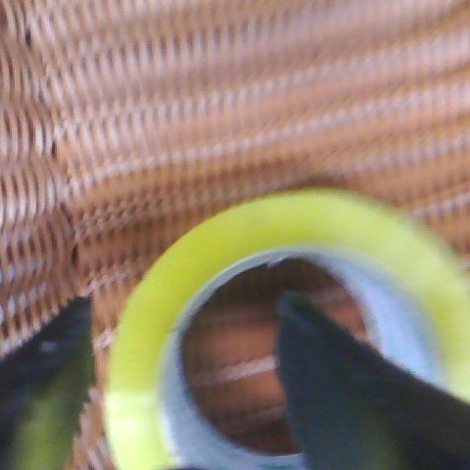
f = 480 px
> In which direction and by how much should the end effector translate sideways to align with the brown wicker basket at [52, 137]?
About 50 millimetres left, I think.
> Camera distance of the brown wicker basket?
That's 191 millimetres.
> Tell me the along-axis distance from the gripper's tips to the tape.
22 millimetres more.
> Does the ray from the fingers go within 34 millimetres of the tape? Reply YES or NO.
NO
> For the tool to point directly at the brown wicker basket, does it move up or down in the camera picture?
Up, in the image.
